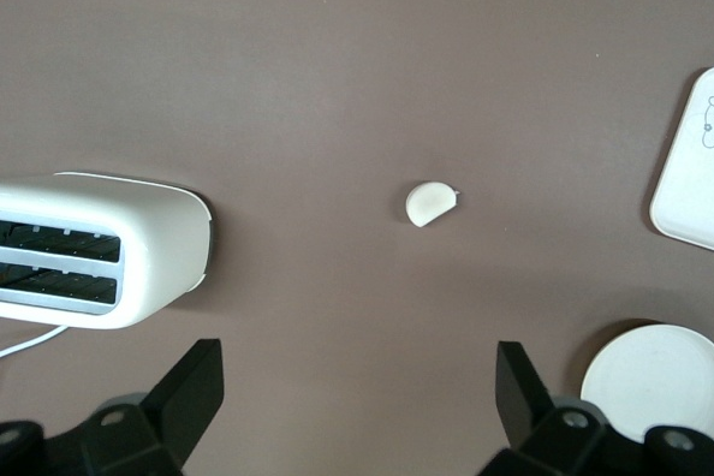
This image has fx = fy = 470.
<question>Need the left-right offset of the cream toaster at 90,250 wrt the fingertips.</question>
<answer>I'd say 11.5 in to the left.</answer>
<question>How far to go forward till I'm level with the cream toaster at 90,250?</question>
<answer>Approximately 12.0 in.</answer>
